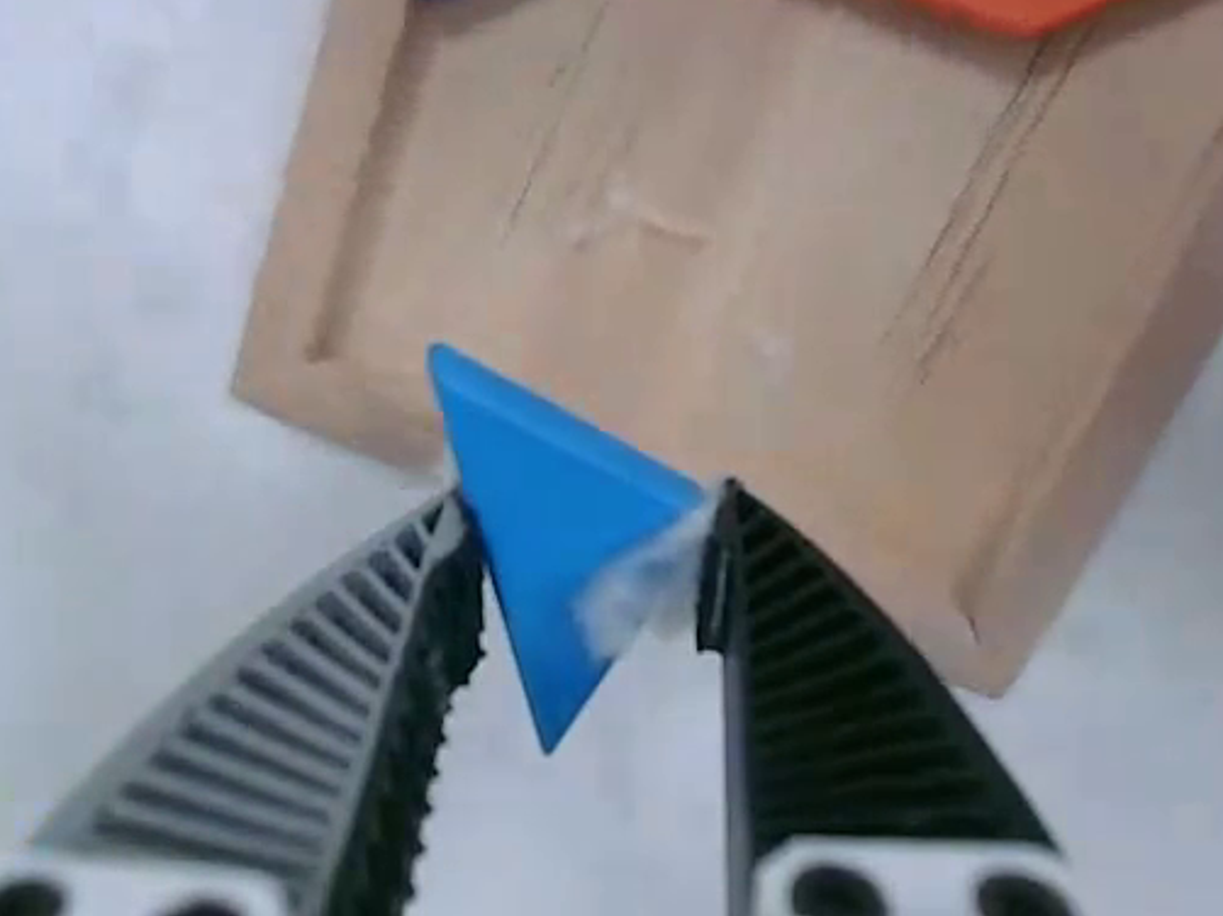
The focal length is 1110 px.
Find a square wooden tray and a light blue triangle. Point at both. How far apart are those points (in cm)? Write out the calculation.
Square wooden tray: pixel (883, 261), depth: about 14.4 cm
Light blue triangle: pixel (612, 503), depth: about 12.5 cm
Difference across the image: about 4.6 cm
Depth difference = 14.4 - 12.5 = 1.9 cm
Straight-line distance = sqrt(difference across the image^2 + depth difference^2) = sqrt(4.6^2 + 1.9^2) = 5.0 cm
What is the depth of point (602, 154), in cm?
14.0
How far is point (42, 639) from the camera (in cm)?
17.7
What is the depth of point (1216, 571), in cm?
16.0
